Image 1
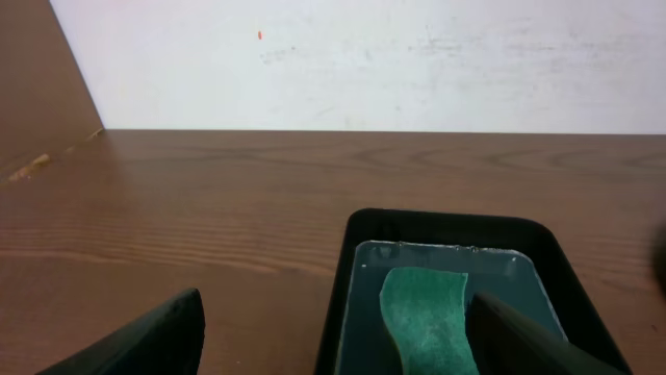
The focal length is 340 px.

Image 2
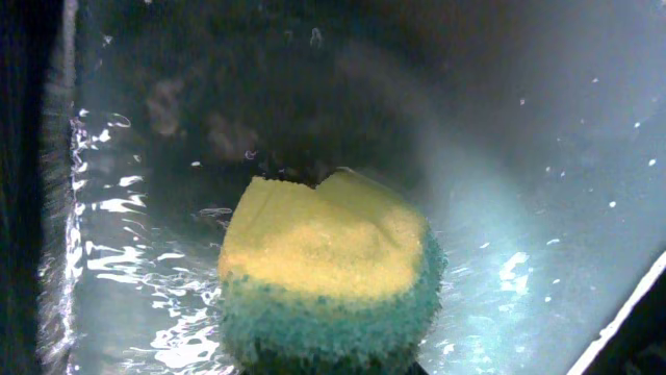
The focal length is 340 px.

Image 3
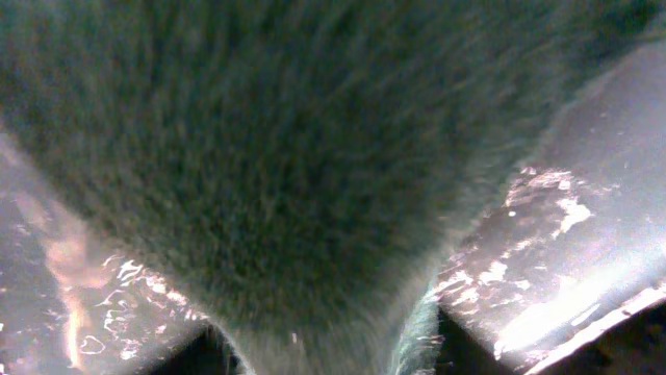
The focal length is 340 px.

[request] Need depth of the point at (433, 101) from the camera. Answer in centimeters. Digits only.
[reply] 6.1
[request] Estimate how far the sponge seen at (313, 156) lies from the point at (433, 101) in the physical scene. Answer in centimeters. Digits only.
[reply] 2.4
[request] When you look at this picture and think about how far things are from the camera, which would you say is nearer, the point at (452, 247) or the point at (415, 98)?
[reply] point at (415, 98)
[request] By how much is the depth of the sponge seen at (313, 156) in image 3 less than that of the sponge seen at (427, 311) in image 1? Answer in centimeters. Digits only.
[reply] 18.5
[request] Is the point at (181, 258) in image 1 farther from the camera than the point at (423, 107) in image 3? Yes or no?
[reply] Yes
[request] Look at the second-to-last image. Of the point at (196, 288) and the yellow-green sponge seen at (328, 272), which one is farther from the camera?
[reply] point at (196, 288)
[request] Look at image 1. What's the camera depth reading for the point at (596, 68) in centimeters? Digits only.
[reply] 50.4
